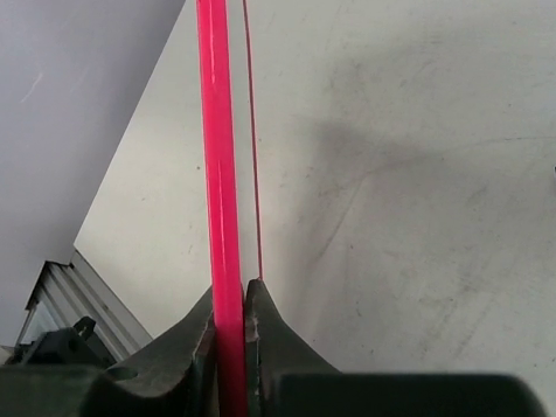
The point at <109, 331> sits 59.8 cm from the camera.
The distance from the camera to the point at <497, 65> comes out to 36.2 cm.
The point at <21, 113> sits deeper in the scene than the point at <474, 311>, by 38.7 cm.
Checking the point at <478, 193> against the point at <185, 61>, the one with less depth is the point at <478, 193>.
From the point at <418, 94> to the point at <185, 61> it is 41.6 cm.
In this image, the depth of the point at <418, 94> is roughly 40.0 cm.
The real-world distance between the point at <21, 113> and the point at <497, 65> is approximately 65.6 cm.
